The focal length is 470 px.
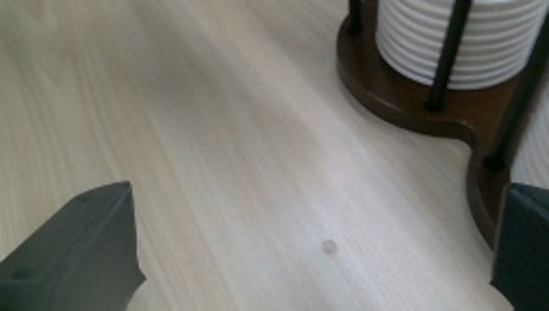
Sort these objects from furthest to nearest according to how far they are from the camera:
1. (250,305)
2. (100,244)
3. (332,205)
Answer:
1. (332,205)
2. (250,305)
3. (100,244)

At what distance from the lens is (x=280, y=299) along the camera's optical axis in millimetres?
175

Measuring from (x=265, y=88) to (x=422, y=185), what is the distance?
9.4 cm

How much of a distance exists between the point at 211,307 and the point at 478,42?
0.487 ft

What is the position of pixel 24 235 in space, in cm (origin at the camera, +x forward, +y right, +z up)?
(20.4, -10.9, -3.5)

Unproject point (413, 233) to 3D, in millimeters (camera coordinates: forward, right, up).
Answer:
(185, 55, -31)

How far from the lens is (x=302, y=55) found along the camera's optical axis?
25.8 cm

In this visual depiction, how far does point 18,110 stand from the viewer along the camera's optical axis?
25.6cm

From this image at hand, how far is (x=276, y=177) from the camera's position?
8.27 inches

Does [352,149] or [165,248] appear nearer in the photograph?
[165,248]

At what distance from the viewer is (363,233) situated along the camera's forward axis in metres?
0.188

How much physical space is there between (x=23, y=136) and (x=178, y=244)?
4.48 inches

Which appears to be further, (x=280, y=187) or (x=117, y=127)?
(x=117, y=127)

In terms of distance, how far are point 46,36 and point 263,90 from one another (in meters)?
0.152

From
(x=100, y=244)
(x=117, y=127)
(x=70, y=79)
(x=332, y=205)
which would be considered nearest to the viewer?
(x=100, y=244)

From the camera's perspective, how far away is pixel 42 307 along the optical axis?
0.204 ft

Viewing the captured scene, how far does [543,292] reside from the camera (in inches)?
3.20

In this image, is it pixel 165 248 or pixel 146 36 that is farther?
pixel 146 36

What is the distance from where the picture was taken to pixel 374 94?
219 mm

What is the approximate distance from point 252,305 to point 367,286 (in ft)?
0.143

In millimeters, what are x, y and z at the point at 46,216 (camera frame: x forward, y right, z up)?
(210, -102, -27)

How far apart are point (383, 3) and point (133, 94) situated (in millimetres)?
135

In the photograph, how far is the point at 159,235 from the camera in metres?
0.197
